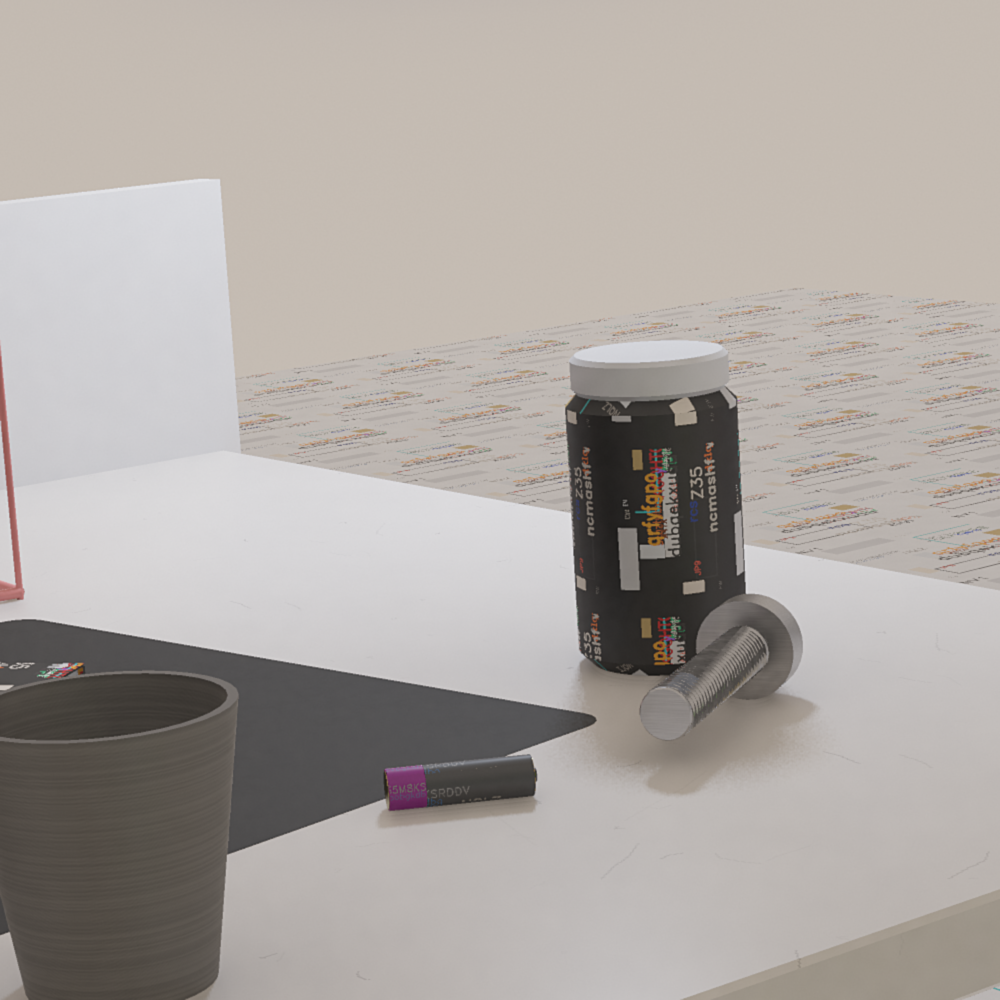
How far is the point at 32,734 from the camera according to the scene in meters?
0.856

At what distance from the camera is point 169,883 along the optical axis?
81.1 centimetres

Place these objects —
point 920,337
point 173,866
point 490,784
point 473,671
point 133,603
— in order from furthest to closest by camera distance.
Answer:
point 920,337 → point 133,603 → point 473,671 → point 490,784 → point 173,866

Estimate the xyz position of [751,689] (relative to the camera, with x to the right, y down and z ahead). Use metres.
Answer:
(0.094, 0.071, 1.107)

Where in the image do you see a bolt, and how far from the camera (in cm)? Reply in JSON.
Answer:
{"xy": [726, 665], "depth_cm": 106.3}

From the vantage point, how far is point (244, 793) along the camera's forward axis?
1.025 meters

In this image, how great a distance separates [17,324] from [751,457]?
3.476 metres

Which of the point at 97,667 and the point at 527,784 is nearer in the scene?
the point at 527,784

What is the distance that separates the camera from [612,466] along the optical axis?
1.136 m

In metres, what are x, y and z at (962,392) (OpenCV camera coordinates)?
(0.877, -0.204, 5.608)

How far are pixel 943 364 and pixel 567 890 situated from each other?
516.2 cm

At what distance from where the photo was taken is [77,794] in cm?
79.5

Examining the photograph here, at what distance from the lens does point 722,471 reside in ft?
3.751

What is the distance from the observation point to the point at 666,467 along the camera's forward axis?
1132 mm

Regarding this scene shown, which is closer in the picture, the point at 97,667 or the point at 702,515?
the point at 702,515

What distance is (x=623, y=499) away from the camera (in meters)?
1.137

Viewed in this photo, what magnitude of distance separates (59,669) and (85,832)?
1.089 ft

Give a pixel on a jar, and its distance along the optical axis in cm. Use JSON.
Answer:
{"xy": [652, 500], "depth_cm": 113.4}

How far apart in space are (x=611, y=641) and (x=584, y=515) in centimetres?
5.0
